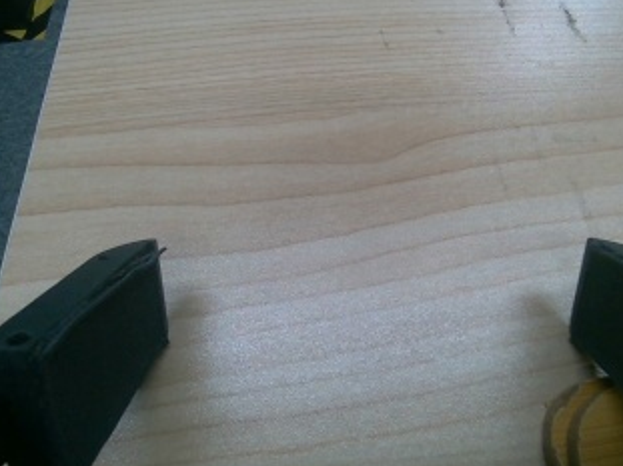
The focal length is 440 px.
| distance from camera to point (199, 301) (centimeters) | 10.2 |
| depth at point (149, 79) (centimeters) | 13.5 |
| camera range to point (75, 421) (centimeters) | 6.1 |
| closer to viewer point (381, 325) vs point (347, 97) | point (381, 325) |
